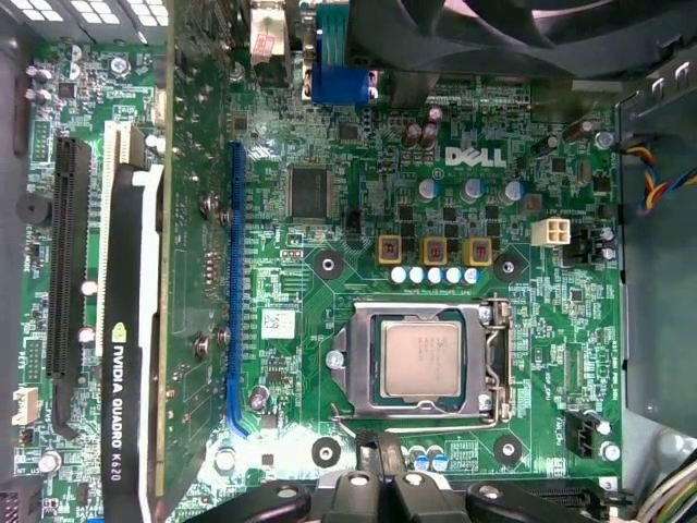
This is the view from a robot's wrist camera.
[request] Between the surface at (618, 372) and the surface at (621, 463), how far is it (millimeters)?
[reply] 38 mm
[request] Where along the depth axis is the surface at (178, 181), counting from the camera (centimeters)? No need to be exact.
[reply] 11 cm
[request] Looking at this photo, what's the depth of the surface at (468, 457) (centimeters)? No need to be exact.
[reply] 18 cm
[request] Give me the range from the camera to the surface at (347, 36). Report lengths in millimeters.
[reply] 113 mm
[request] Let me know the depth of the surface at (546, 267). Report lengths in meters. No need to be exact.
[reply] 0.18 m
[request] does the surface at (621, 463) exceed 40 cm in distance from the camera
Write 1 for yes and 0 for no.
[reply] 0
